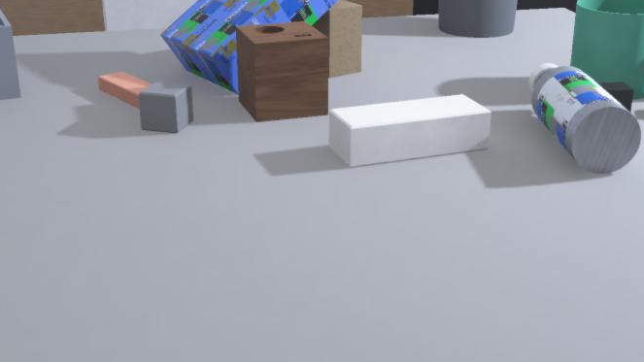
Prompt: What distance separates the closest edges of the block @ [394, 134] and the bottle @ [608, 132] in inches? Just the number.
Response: 1.8

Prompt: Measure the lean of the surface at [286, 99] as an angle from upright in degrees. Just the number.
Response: 0

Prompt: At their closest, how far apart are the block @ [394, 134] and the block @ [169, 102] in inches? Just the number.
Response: 5.0

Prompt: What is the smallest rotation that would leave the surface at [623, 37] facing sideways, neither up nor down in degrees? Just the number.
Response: 0

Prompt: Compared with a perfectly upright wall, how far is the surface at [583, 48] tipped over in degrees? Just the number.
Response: 0

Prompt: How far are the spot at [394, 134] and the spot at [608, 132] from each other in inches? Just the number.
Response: 6.0

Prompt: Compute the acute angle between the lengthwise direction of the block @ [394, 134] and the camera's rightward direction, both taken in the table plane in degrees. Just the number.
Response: 20

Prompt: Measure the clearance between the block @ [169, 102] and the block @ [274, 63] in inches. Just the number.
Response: 1.9

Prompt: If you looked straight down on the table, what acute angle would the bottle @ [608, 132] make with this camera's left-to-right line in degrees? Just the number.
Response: 86

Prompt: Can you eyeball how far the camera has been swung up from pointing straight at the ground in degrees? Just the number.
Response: 68

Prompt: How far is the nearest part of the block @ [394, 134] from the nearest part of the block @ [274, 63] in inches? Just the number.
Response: 3.1

